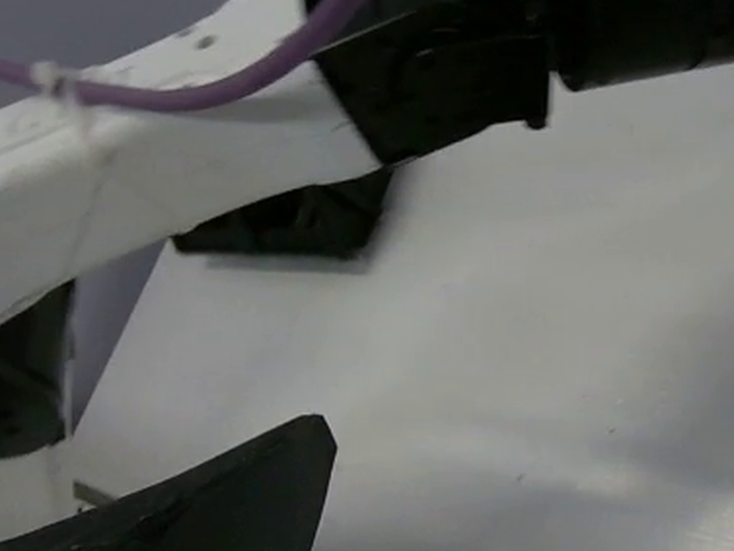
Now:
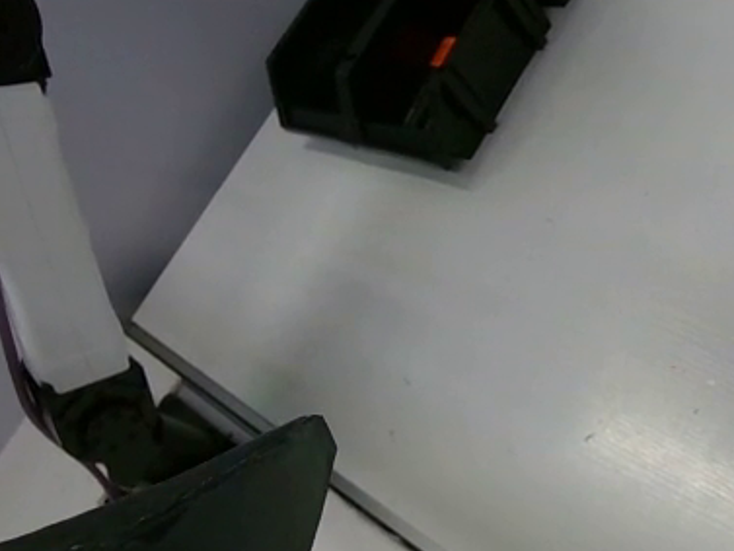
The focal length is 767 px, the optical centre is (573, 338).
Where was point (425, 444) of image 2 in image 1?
[366, 524]
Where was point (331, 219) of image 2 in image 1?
[241, 329]
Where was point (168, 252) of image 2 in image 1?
[83, 397]
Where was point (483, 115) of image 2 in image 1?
[369, 204]
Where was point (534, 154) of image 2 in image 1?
[422, 229]
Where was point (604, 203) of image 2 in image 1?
[494, 260]
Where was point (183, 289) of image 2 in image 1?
[104, 429]
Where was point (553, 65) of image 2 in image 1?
hidden
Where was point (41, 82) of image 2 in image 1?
moved
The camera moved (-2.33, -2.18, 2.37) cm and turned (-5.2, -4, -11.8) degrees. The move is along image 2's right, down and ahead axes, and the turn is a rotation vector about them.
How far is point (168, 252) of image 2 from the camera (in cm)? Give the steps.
In image 1: (83, 397)
Lens distortion: small
Corrected for the turn = (83, 397) rotated by (5.2, 4, 11.8) degrees = (159, 235)
Disparity in y = 235 - 252 = -17 px
Pixels from centre = 235 - 338 = -103 px
Depth = (focal length · move down - pixels from centre · move ahead) / disparity = (767 · (-2.18) - (-103) · 2.37) / (-17) = (-1672.06 - (-244.11)) / (-17) = -1427.95 / (-17) = 84.0 cm
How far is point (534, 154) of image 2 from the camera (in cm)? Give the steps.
In image 1: (422, 229)
Lens distortion: small
Corrected for the turn = (422, 229) rotated by (5.2, 4, 11.8) degrees = (507, 135)
Disparity in x = 507 - 534 = -27 px
Pixels from centre = 507 - 573 = -66 px
Depth = (focal length · move right - pixels from centre · move ahead) / disparity = (767 · (-2.33) - (-66) · 2.37) / (-27) = (-1787.11 - (-156.42)) / (-27) = -1630.69 / (-27) = 60.4 cm
